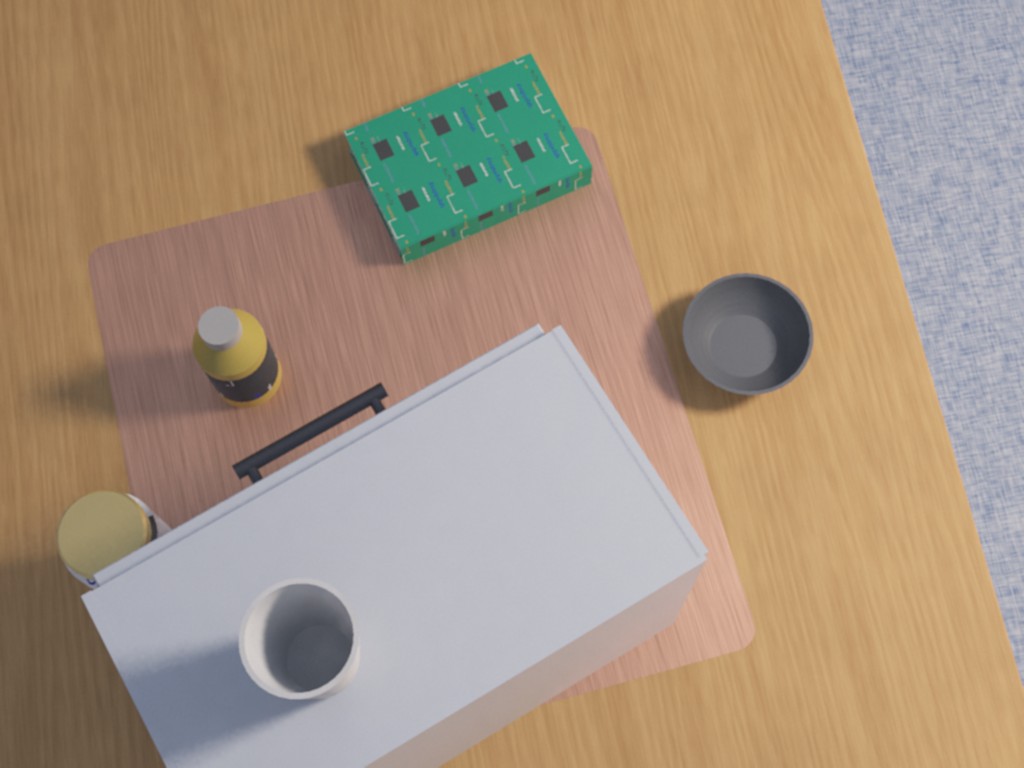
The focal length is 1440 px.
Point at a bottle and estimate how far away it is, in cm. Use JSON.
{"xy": [236, 357], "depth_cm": 107.2}
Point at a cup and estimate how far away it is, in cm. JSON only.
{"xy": [300, 640], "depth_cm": 85.4}
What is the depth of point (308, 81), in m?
1.249
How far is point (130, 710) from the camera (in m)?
1.079
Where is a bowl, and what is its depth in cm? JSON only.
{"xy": [748, 334], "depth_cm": 116.2}
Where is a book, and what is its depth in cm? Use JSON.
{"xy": [468, 158], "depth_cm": 118.6}
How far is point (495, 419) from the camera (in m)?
0.901
